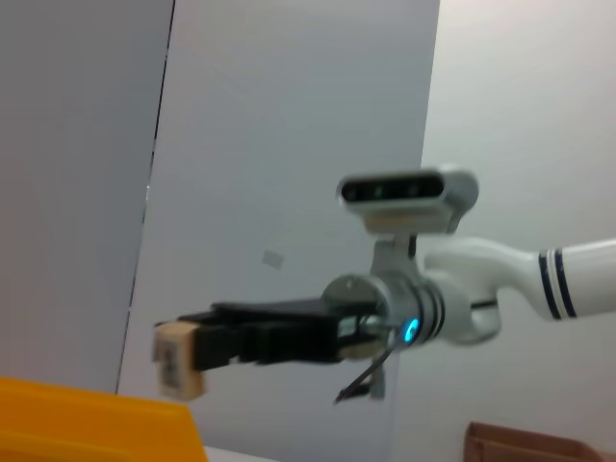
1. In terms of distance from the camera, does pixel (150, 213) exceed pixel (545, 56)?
No
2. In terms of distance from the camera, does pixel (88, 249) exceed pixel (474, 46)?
No
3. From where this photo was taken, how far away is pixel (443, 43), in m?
Looking through the camera, pixel (443, 43) is about 2.3 meters away.
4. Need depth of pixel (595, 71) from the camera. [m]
Along the camera's viewing axis, pixel (595, 71) is 2.2 meters out.
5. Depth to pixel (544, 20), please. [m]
Relative to the camera, pixel (544, 20) sits at a depth of 2.3 meters.
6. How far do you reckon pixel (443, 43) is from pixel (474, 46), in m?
Measured point to point, pixel (443, 43) and pixel (474, 46) are 0.1 meters apart.
